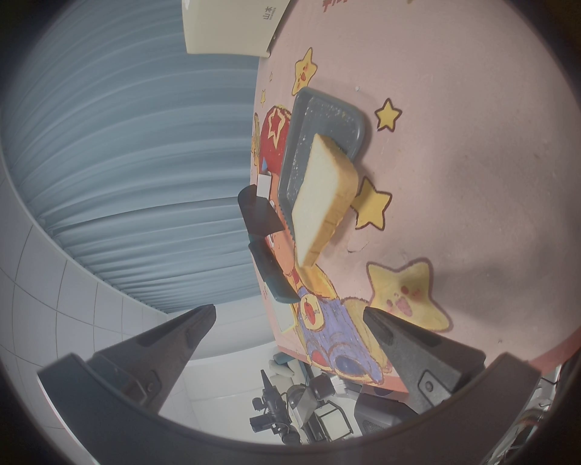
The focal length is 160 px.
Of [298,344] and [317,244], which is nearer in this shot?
[317,244]

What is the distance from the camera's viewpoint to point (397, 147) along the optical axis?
0.234ft

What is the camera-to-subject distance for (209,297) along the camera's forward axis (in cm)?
272.9

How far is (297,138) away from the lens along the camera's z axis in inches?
6.51

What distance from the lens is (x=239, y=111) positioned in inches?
27.58

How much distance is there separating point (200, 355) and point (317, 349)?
4153 millimetres

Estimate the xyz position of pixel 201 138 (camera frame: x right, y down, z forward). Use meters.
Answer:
(-0.502, -0.531, 0.736)

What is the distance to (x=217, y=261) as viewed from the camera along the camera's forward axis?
6.006 ft

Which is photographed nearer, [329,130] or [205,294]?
[329,130]

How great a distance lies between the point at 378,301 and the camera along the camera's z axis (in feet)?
0.335

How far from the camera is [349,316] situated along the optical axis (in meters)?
0.137

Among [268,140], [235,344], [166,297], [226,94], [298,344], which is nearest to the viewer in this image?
[268,140]

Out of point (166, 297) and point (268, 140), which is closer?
point (268, 140)

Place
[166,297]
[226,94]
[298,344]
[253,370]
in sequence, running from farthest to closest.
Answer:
1. [253,370]
2. [166,297]
3. [226,94]
4. [298,344]

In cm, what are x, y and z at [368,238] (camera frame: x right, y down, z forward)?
(5.6, 0.4, 10.6)

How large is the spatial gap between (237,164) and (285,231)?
902 millimetres

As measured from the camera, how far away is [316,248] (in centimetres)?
11.9

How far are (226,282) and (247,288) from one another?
0.610m

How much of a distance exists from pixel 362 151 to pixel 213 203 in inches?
48.30

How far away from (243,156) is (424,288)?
1103mm

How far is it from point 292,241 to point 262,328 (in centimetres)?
388.0

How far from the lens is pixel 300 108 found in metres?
0.138

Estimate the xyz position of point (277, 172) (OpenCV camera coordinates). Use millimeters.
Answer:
(-22, -104, 261)
